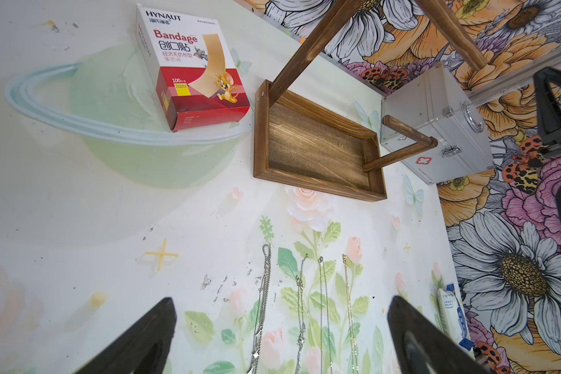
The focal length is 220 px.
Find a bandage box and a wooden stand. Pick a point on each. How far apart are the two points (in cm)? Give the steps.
Bandage box: at (191, 66), depth ≈ 27.8 cm
Wooden stand: at (316, 151), depth ≈ 43.1 cm
Offset in the image plane ≈ 19.7 cm
Depth offset = 43.1 − 27.8 = 15.3 cm
Distance = √(offset in the image plane² + depth offset²) = √(19.7² + 15.3²) = 24.9 cm
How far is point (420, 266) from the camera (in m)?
0.548
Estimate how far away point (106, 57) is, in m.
0.267
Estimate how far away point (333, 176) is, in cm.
44.1
